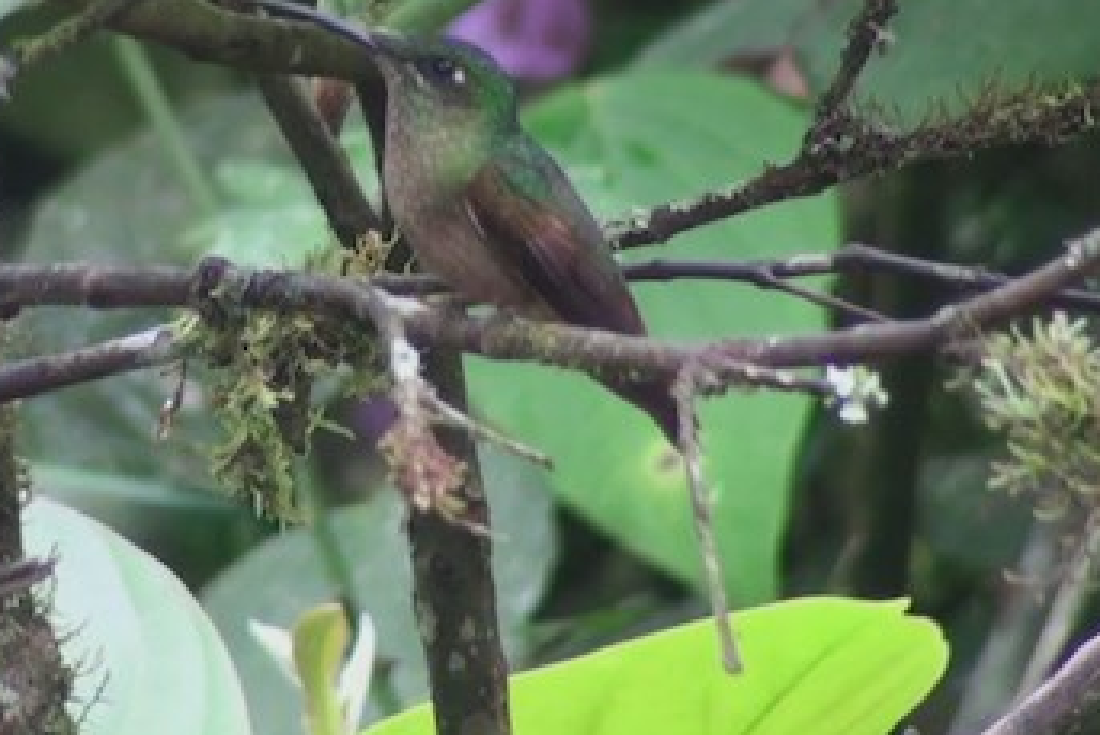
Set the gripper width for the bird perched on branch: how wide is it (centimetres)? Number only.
2.9
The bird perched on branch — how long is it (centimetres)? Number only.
10.1
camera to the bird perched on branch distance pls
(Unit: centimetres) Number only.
81.7
